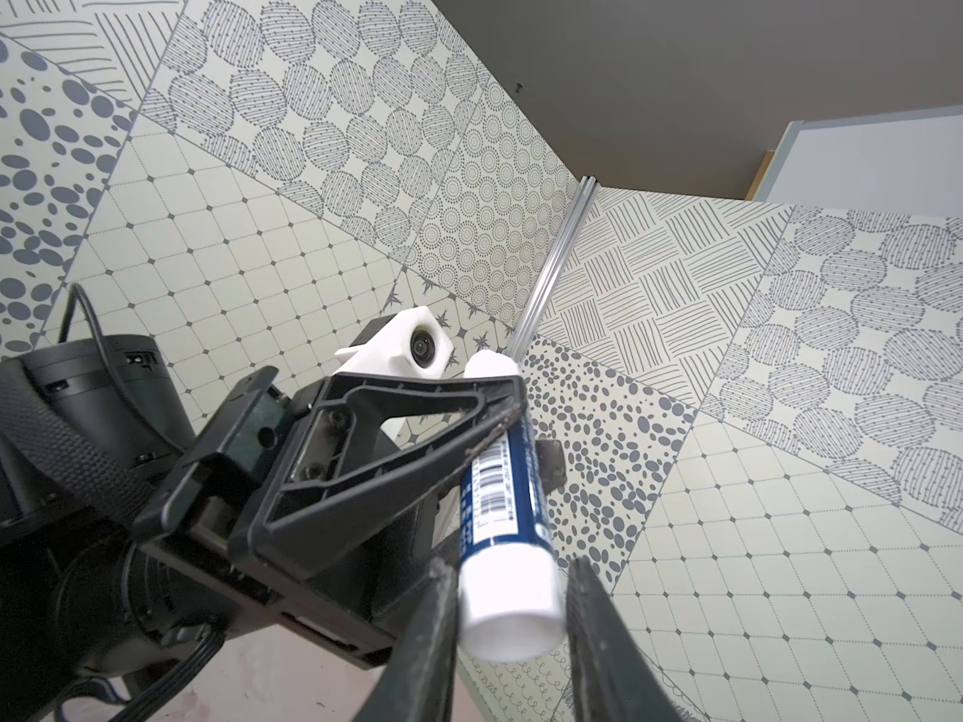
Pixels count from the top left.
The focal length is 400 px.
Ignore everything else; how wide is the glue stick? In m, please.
0.023m

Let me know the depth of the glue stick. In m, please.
0.090m

